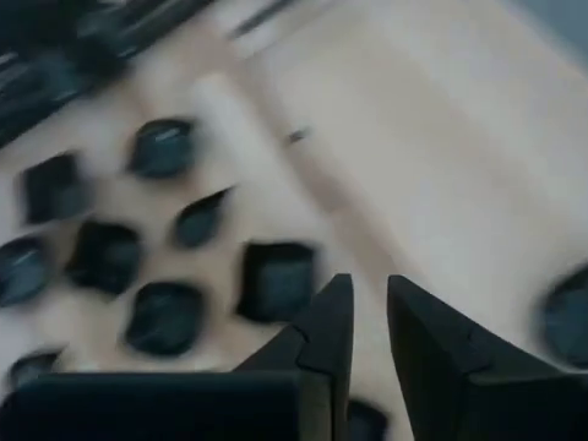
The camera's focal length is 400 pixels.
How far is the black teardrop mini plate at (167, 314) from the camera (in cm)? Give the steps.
True span ~ 7.8 cm
Edge pixels: (156, 355), (177, 282)
Span in the image = sqrt((177 - 156)**2 + (355 - 282)**2) = 76 px
Distance from the camera = focal length * true span / span in the image = 400 * 7.8 / 76 = 41.1 cm
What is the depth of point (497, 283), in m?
0.262
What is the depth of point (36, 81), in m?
0.531
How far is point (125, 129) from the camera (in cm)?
53.4
